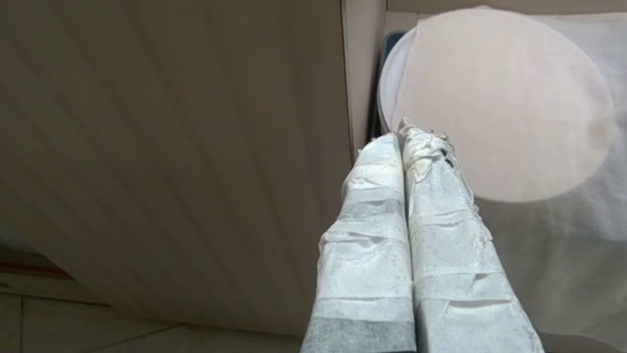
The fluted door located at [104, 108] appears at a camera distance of 371 mm.
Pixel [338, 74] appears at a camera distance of 304 mm.
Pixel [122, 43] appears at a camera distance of 311 mm.
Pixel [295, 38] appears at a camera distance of 283 mm.
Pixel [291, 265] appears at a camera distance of 588 mm.
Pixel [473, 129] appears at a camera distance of 504 mm.
